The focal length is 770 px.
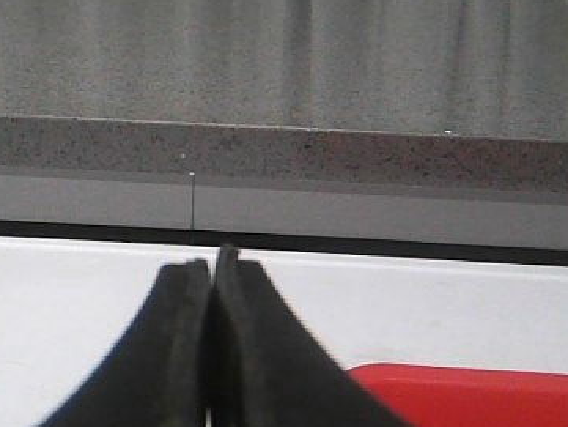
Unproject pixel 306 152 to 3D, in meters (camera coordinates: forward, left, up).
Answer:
(0.546, -0.016, 0.043)

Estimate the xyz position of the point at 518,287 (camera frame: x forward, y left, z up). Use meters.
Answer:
(0.559, -0.159, -0.049)

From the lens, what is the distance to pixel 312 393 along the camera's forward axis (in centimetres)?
8.4

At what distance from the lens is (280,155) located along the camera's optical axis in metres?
0.547

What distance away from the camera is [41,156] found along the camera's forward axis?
0.546 meters

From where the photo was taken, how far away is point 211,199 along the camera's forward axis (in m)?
0.572

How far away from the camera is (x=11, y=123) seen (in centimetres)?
53.4

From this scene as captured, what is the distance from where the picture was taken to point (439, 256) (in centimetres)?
59.6

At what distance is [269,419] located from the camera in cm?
7.8

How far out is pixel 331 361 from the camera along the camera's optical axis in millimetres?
91

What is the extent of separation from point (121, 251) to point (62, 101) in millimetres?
122

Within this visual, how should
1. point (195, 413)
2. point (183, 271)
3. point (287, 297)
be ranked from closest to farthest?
point (195, 413) < point (183, 271) < point (287, 297)

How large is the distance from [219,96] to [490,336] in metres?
0.260

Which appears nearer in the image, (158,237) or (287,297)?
(287,297)

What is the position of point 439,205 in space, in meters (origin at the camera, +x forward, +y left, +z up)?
(0.578, -0.112, 0.007)

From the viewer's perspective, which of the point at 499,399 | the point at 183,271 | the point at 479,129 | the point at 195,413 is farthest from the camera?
the point at 479,129

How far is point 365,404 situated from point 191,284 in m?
0.039

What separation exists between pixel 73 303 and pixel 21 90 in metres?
0.192

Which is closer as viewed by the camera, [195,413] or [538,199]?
[195,413]

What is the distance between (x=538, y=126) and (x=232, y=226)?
0.759 ft

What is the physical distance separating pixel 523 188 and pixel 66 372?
1.085 ft

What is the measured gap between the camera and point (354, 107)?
0.591 metres
